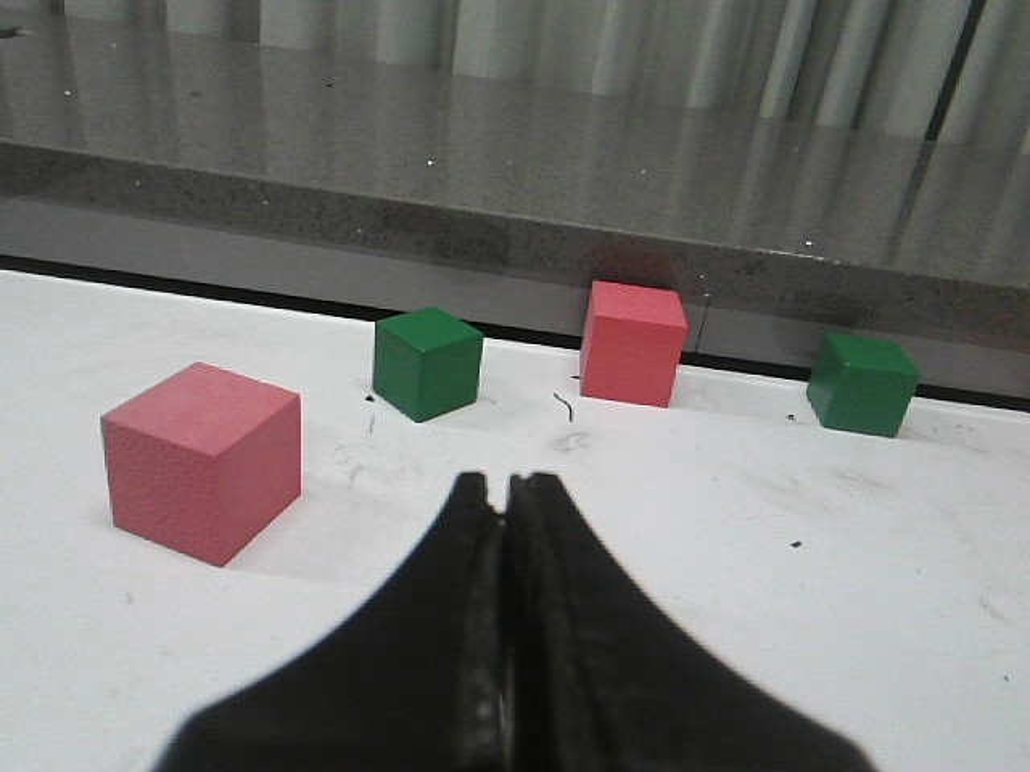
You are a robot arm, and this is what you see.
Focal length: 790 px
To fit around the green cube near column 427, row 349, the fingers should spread 6cm.
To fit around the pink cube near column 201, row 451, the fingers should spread 9cm.
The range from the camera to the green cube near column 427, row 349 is 45cm.
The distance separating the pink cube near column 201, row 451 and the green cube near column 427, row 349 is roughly 16cm.
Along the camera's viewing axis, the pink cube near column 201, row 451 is 32cm out.
